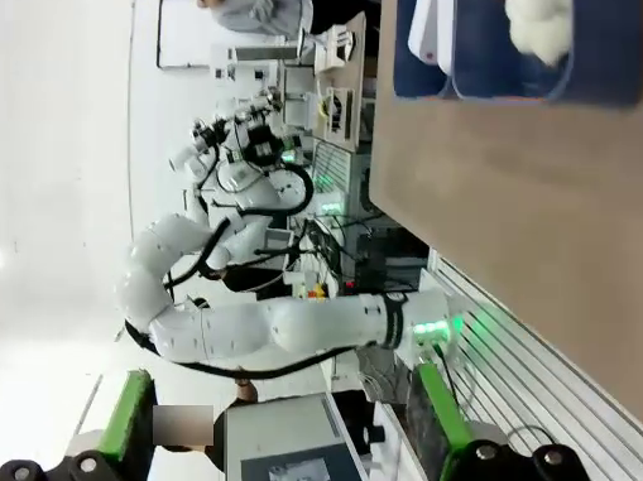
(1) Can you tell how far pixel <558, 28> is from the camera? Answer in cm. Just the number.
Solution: 34
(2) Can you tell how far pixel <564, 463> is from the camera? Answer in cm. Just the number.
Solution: 9
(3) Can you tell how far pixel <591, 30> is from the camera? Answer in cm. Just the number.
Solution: 27
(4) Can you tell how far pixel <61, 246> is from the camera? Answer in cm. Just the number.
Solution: 431
